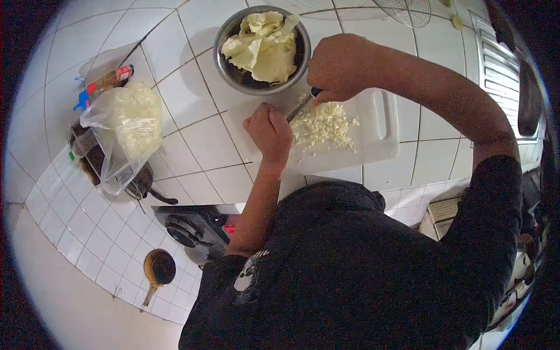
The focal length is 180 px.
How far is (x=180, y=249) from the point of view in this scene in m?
1.207

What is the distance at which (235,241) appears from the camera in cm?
37.7

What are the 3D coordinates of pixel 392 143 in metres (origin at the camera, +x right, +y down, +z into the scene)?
(0.266, -0.085, 0.357)

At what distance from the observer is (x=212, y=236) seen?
0.904 meters

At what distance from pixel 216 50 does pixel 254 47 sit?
7.9 cm

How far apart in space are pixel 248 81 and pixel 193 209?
2.612 ft

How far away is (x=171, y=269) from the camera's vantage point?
3.363ft

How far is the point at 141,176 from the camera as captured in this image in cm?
54.9

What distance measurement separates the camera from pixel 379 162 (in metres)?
0.403

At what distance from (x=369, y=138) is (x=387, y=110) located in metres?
0.080

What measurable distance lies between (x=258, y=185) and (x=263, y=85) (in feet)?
0.665

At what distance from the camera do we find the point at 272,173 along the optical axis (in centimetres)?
37.2

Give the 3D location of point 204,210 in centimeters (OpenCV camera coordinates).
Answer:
(-40.6, 16.6, 89.7)

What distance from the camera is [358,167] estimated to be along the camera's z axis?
16.88 inches

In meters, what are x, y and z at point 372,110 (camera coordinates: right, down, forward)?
(0.197, -0.145, 0.323)

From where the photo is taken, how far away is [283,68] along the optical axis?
0.255 meters
